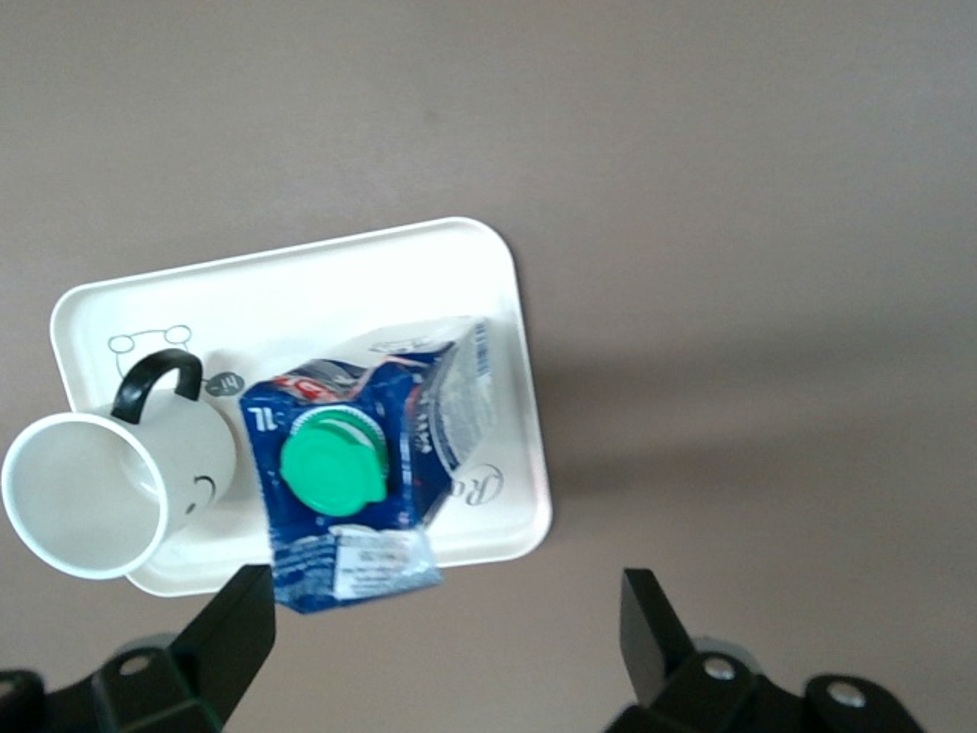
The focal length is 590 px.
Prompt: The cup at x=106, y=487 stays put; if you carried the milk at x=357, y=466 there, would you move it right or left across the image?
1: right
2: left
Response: 2

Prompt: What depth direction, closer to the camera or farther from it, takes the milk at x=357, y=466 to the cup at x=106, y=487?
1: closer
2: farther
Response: 2

